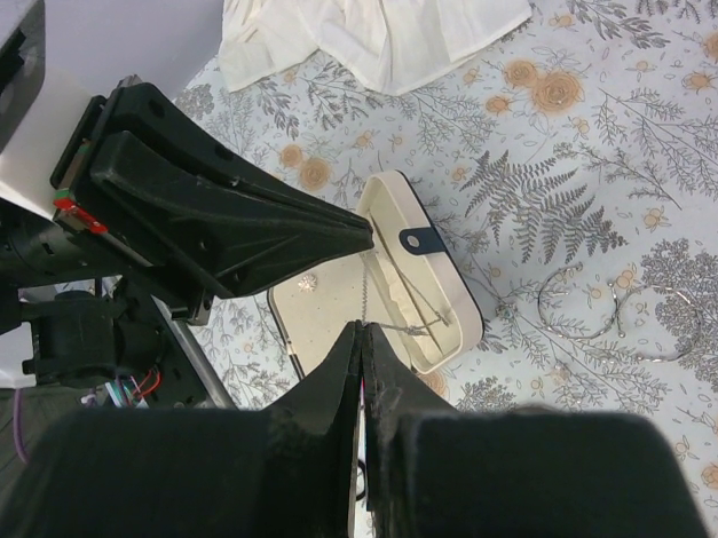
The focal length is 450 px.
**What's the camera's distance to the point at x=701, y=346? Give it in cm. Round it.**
I'd estimate 36 cm.

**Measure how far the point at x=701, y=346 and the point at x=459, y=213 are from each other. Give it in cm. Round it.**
Around 23 cm.

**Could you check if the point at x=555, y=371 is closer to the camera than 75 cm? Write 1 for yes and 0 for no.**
1

